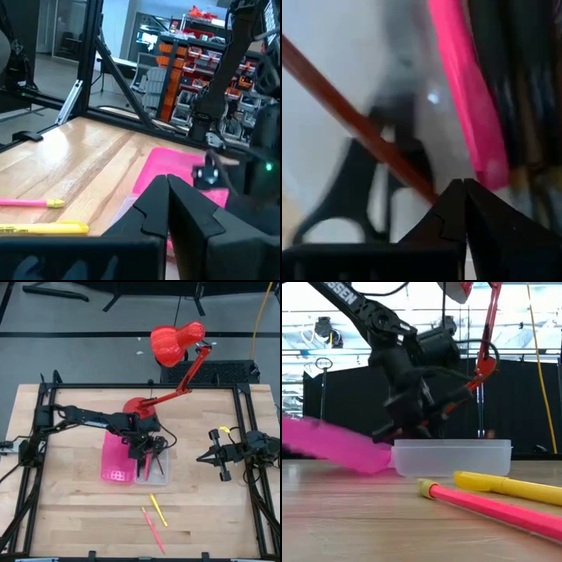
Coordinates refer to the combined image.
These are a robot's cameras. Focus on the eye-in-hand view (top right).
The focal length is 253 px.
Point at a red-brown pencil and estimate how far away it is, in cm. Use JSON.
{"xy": [420, 180], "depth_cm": 13.0}
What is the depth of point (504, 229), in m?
0.064
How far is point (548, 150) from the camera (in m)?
0.102
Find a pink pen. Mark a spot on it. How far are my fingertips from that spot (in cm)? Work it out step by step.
Where the fingertips would meet: at (461, 186), depth: about 11.0 cm
Pink pen: at (468, 93), depth: about 9.5 cm
Ahead = object depth - fingertip depth = 9.5 - 11.0 = -1.5 cm
Right of the fingertips: about 0.1 cm
Down from the fingertips: about -3.8 cm
Straight-line distance = sqrt(ahead^2 + right^2 + down^2) = sqrt((-1.5)^2 + 0.1^2 + (-3.8)^2) = 4.1 cm
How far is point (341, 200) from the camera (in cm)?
14.3
